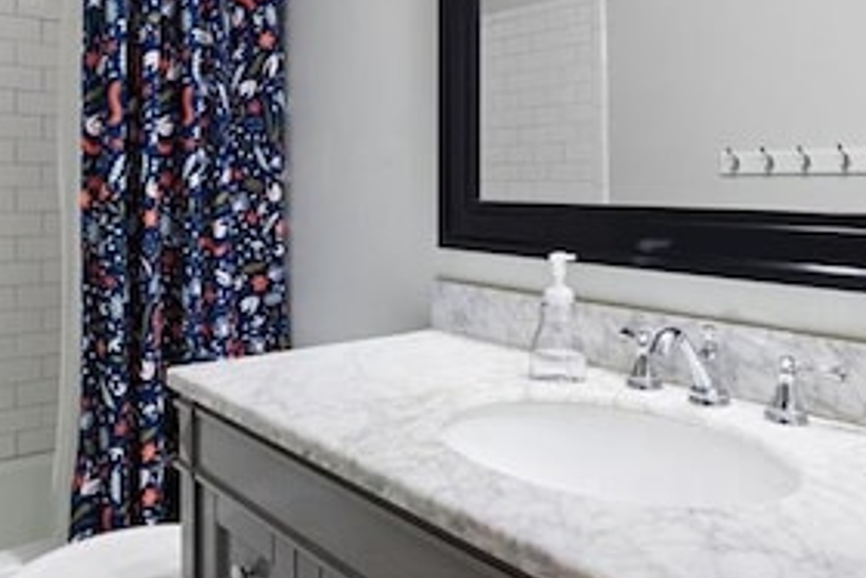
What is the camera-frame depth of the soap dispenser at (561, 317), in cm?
122.6
